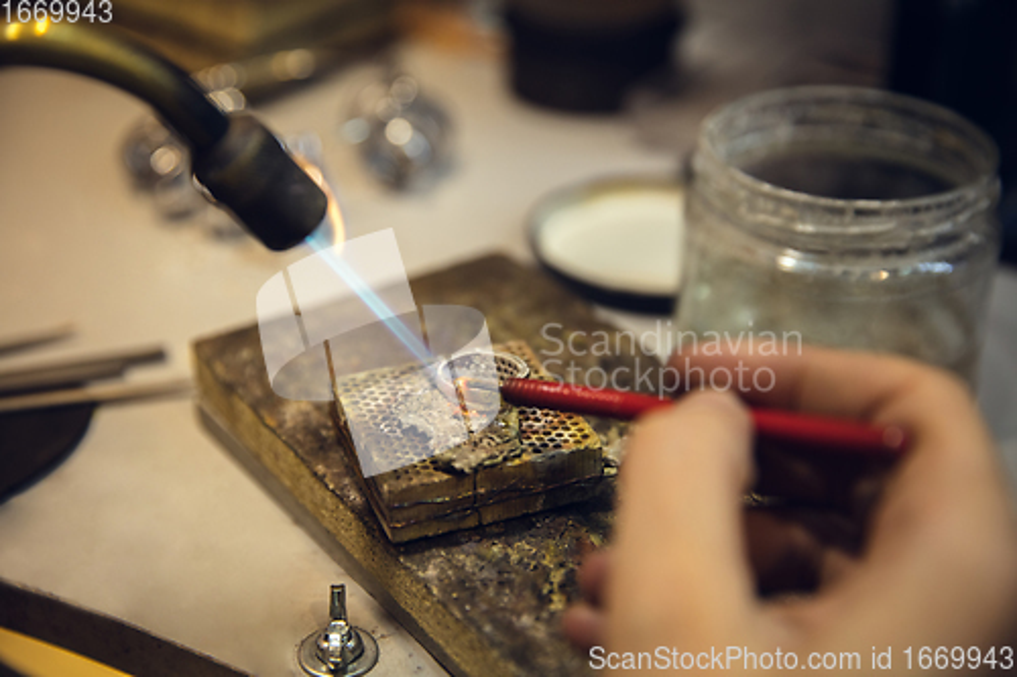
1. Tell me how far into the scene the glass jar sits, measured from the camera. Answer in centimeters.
~37.6 cm
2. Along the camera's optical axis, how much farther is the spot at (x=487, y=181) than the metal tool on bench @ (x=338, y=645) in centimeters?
~23.8 cm
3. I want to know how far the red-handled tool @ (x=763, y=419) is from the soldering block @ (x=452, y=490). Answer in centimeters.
~8.0 cm
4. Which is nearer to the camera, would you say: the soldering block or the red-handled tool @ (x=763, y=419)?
the red-handled tool
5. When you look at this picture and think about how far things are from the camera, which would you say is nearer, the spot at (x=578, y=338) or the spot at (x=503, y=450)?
the spot at (x=503, y=450)
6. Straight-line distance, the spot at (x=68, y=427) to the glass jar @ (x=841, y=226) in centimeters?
~22.6 cm
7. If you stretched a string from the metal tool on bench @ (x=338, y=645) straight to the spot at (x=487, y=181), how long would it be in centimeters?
~27.6 cm
